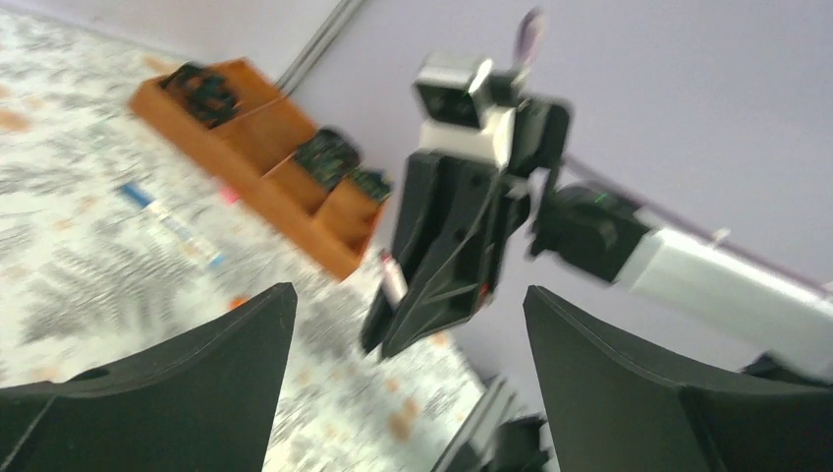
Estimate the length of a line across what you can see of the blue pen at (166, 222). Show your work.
Actual size ≈ 12.5 cm
Edge pixels: (121, 186), (218, 264)
Size in pixels = √((218 - 121)² + (264 - 186)²) = 124 px
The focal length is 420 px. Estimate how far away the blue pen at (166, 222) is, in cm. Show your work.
Depth = focal length × actual size / size in pixels = 420 × 12.5 / 124 = 42.3 cm
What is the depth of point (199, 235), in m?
0.47
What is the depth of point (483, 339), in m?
0.79
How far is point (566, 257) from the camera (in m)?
0.32
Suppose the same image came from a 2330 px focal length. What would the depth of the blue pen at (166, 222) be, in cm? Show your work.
Depth = focal length × actual size / size in pixels = 2330 × 12.5 / 124 = 234.9 cm
